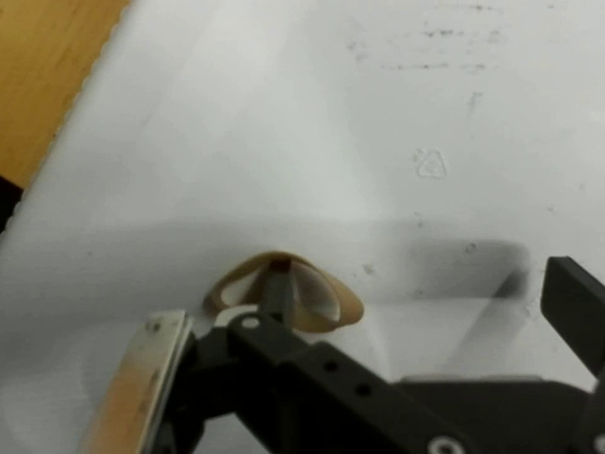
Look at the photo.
- depth from camera for the surface at <288, 354>
A: 2.2 cm
B: 9.8 cm
C: 4.6 cm
D: 1.0 cm
- B: 9.8 cm
- For this image, determine the depth of the surface at <350, 111>.
A: 14.6 cm
B: 30.7 cm
- A: 14.6 cm
- Which sits in front relative to the camera, the surface at <426, 396> or the surface at <492, 126>?
A: the surface at <426, 396>
B: the surface at <492, 126>
- A: the surface at <426, 396>
- Could you estimate how far the surface at <594, 221> is from the camera?
A: 15.4 cm
B: 104.5 cm
C: 55.1 cm
D: 29.1 cm
- A: 15.4 cm
